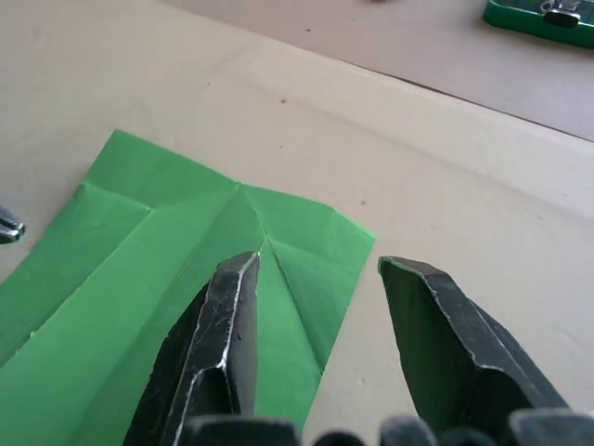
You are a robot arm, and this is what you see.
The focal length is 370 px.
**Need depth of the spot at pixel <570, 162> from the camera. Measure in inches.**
6.7 in

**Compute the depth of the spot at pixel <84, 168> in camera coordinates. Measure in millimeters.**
184 mm

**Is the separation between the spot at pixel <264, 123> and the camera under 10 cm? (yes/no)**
no

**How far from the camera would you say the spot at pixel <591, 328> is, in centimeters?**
12.5 cm

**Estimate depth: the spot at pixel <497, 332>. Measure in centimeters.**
6.5 cm

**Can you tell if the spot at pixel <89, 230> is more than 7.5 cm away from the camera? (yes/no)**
yes

